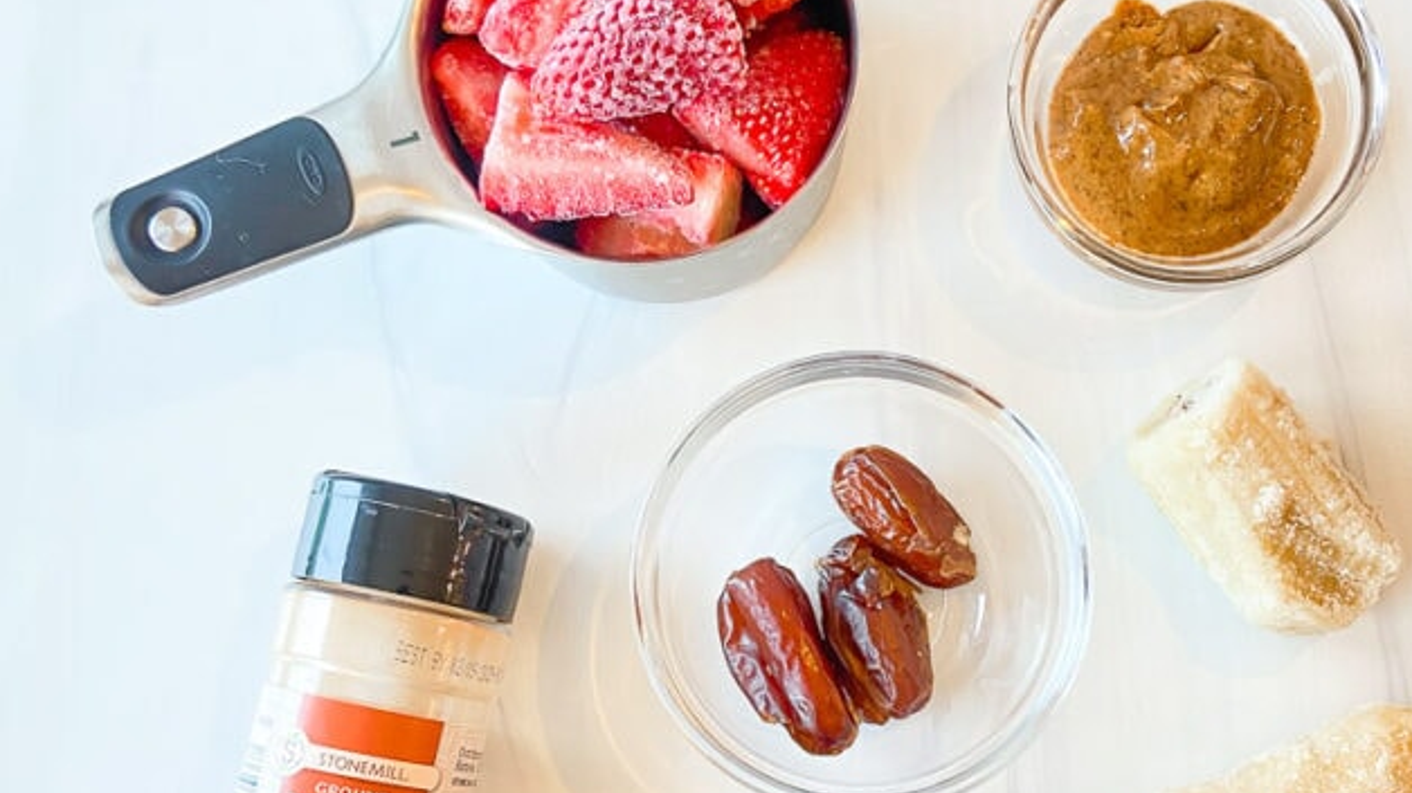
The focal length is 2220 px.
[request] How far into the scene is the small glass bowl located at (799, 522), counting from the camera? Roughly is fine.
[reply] 45 cm.
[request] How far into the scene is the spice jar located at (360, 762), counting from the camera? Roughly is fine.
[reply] 39 cm.
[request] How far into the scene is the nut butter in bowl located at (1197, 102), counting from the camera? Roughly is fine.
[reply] 42 cm.
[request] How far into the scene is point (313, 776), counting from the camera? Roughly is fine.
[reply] 39 cm.
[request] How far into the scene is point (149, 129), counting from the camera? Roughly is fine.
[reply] 45 cm.
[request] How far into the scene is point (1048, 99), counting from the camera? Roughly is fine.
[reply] 44 cm.
